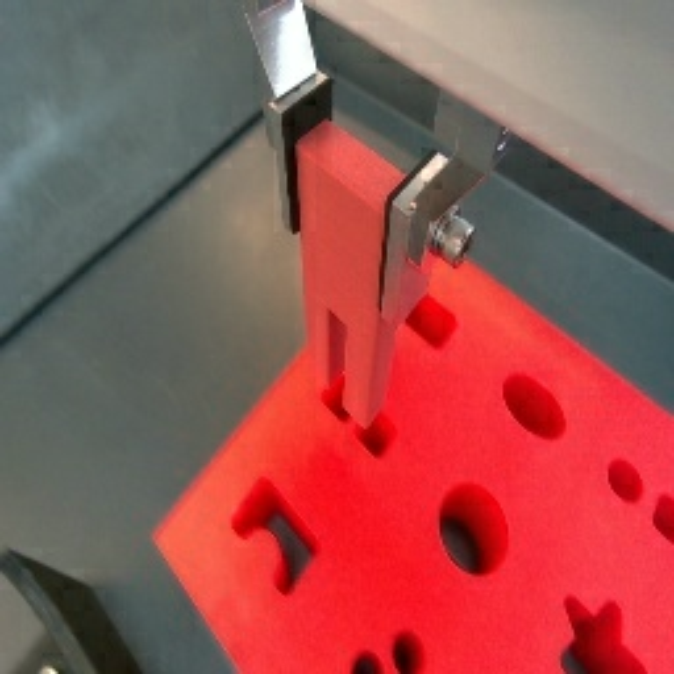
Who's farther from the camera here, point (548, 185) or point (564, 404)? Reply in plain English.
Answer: Point (548, 185) is the more distant one.
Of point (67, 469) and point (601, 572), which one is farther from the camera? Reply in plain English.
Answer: Farther: point (67, 469)
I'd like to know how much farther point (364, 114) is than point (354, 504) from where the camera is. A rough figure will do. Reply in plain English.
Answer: Roughly 22 cm.
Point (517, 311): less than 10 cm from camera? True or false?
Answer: false
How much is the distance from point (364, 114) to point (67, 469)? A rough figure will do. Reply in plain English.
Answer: roughly 36 cm
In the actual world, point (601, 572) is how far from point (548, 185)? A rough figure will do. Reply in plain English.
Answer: Approximately 26 cm.
